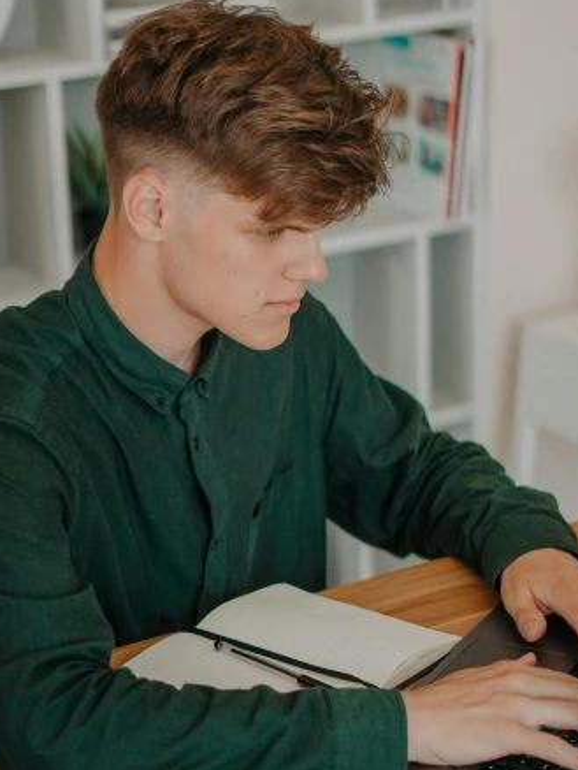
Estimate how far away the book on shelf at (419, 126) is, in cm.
299.2
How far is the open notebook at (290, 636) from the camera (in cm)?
148.2
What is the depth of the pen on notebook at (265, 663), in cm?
143.9
